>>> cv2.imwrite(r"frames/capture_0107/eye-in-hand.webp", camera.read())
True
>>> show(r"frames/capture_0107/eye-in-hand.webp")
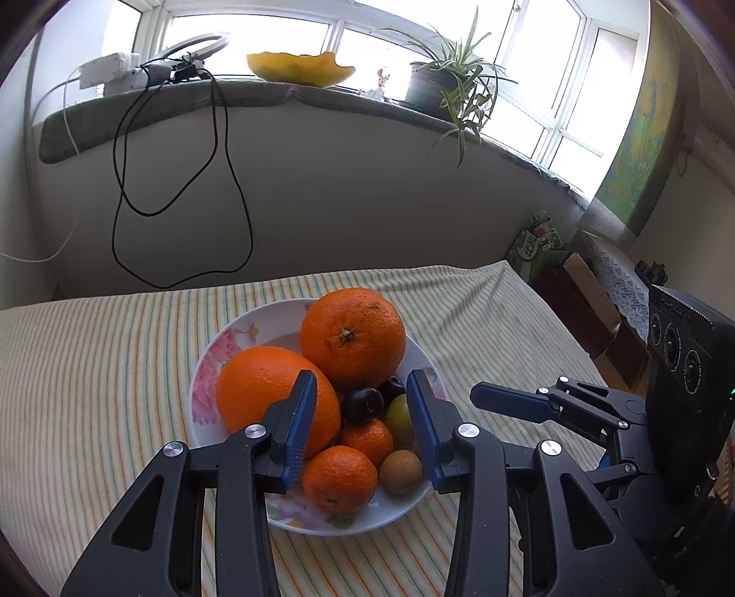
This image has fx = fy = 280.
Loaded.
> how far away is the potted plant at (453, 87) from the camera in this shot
35.8 centimetres
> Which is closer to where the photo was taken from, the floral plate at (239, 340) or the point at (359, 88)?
The floral plate at (239, 340)
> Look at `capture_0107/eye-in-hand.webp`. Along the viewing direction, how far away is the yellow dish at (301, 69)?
30.2 centimetres
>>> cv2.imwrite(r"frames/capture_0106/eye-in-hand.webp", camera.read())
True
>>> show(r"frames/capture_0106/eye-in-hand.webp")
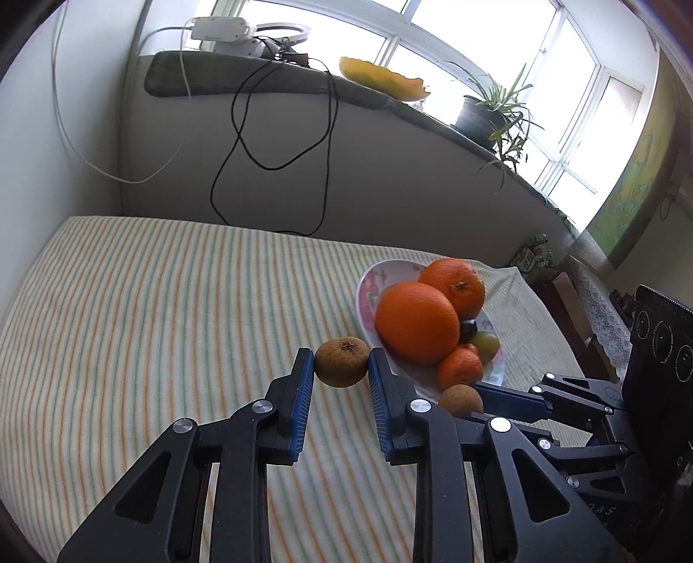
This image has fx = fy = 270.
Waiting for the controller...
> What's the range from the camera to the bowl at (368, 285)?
24.8 centimetres
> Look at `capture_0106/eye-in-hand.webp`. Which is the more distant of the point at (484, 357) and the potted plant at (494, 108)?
The potted plant at (494, 108)
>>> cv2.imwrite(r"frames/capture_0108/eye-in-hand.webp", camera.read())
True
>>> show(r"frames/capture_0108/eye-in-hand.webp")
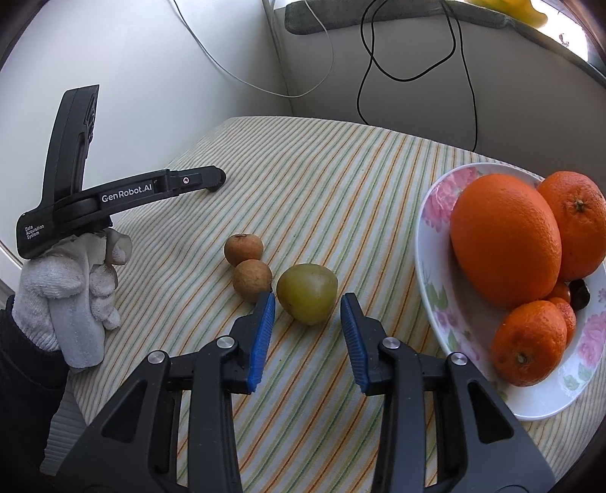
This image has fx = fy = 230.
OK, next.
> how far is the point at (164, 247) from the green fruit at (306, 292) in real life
15.3 centimetres
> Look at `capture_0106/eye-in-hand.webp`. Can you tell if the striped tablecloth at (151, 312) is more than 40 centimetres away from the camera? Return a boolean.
False
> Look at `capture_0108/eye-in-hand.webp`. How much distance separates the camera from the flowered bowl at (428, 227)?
11.5 centimetres
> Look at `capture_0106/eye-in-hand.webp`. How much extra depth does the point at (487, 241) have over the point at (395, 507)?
60.5 centimetres
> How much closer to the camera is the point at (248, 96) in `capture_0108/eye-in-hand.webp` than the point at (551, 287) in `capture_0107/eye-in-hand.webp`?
33.2 centimetres
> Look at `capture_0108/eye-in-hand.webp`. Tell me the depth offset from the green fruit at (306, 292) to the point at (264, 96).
31.1 centimetres
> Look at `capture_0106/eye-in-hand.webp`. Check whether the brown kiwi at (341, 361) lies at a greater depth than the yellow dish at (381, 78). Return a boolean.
False
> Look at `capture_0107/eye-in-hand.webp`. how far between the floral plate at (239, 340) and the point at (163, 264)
34.4 centimetres
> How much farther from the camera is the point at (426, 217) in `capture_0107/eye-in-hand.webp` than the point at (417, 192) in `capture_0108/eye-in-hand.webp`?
41.5 centimetres
